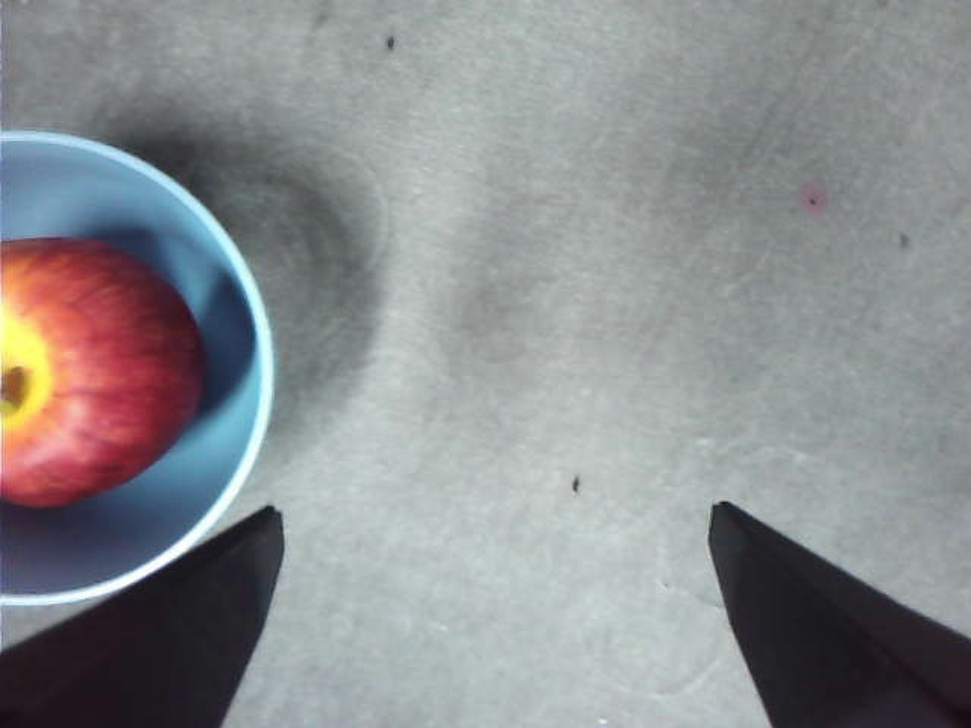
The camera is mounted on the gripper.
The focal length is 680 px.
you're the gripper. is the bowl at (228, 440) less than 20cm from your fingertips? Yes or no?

Yes

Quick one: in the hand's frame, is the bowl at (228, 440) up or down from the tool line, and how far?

2.7cm down

